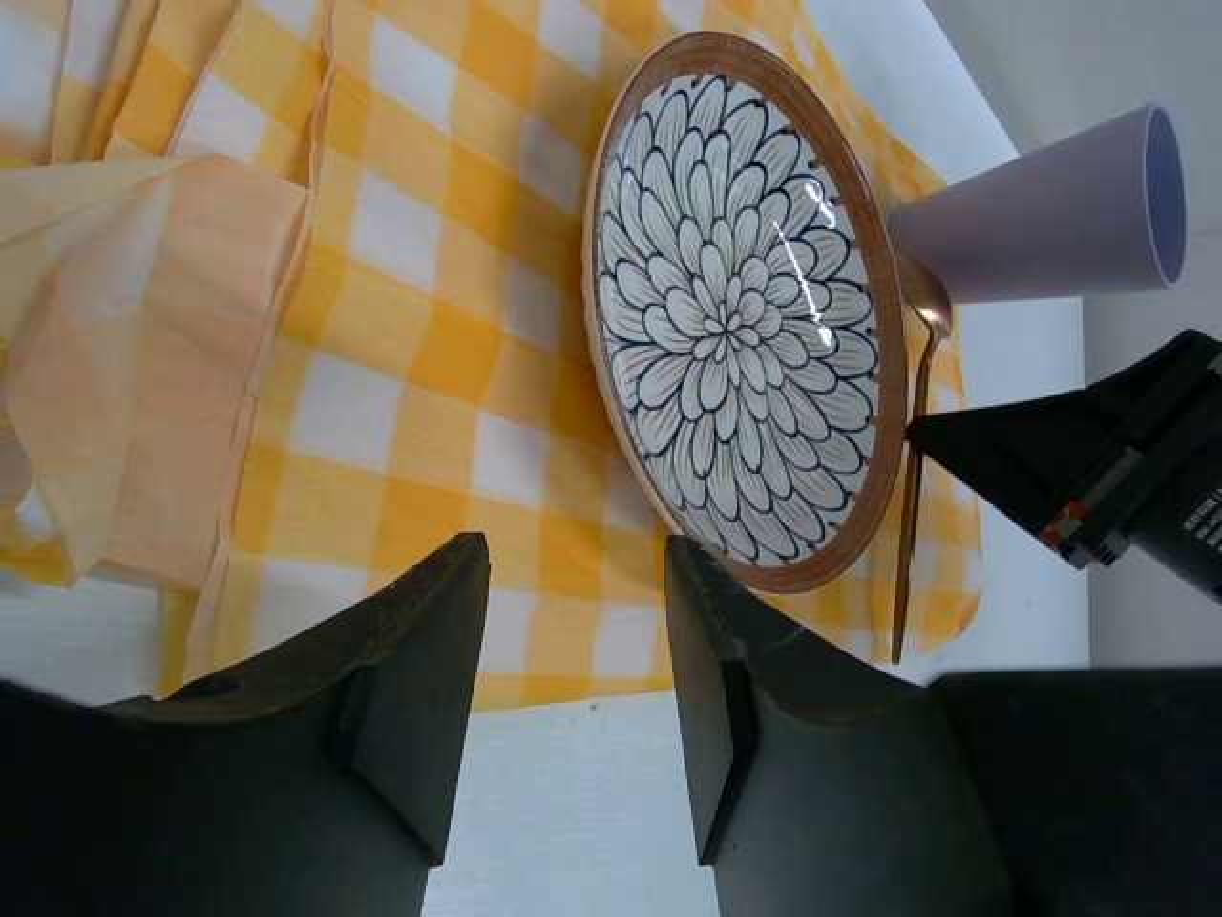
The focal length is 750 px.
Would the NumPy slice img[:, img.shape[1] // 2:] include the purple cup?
Yes.

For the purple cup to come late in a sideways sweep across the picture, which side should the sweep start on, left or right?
Left.

